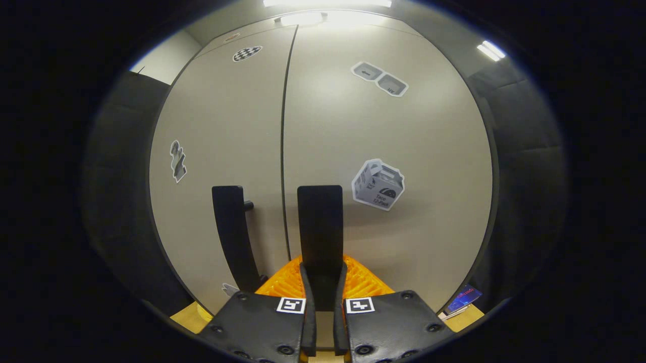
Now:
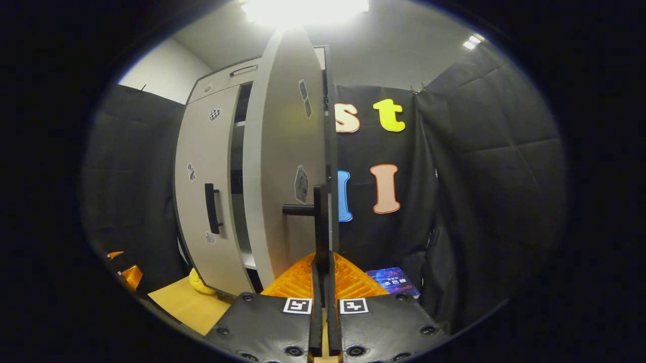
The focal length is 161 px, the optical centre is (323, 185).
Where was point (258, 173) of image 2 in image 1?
moved
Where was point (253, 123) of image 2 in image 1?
moved
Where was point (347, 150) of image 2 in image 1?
hidden
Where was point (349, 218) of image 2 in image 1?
hidden
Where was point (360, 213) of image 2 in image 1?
hidden
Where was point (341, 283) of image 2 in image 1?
on the gripper
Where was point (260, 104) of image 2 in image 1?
moved
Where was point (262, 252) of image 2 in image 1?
moved
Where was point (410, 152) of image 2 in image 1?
hidden
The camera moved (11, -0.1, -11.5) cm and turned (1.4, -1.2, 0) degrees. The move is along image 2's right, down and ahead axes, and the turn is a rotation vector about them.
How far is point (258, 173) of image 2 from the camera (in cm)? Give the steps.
In image 1: it moved, so can't triangulate
Depth ~ 9.7 cm
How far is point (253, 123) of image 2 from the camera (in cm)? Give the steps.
In image 1: it moved, so can't triangulate
Depth ~ 9.6 cm
